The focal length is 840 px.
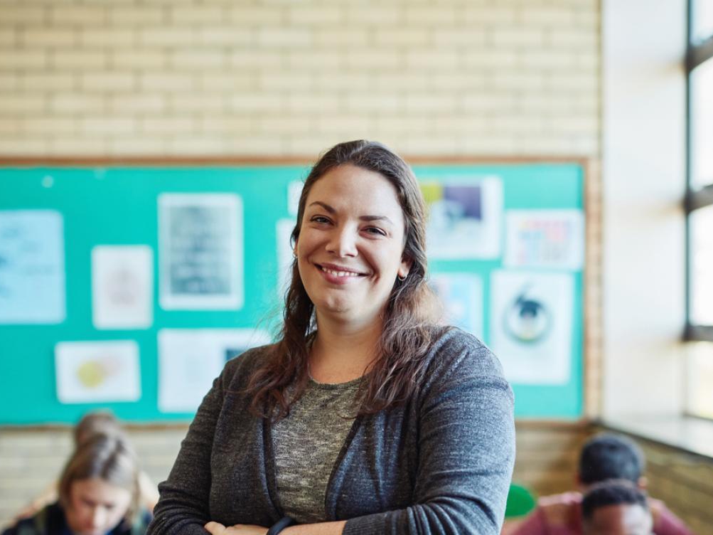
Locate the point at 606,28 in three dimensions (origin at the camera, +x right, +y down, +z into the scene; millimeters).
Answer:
(1163, -1115, 3908)

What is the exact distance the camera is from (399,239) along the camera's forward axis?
129 cm

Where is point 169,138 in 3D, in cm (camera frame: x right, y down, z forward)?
(-86, -59, 385)

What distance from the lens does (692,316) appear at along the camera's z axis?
3.92 m

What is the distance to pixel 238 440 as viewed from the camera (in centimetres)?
129

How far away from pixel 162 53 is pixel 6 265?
3.95 ft

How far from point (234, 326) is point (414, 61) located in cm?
148

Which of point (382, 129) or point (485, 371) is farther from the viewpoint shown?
point (382, 129)

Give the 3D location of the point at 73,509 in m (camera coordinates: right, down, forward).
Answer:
(-0.91, 0.78, 2.70)

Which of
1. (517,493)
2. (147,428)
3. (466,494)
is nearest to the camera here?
(466,494)

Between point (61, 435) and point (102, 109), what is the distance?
4.94 ft

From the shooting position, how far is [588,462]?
2815 mm

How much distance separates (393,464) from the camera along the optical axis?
3.89ft

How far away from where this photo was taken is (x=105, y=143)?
3836 millimetres

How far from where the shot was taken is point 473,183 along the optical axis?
3.85 metres

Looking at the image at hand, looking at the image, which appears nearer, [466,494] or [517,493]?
[466,494]

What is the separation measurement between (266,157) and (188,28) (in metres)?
0.70

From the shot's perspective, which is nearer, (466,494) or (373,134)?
(466,494)

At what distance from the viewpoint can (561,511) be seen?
2.71 meters

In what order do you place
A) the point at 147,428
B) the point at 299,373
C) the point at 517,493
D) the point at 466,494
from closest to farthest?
the point at 466,494 → the point at 299,373 → the point at 517,493 → the point at 147,428

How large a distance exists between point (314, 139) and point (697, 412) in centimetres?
215

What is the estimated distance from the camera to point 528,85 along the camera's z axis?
388 centimetres

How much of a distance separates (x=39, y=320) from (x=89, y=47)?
4.17ft
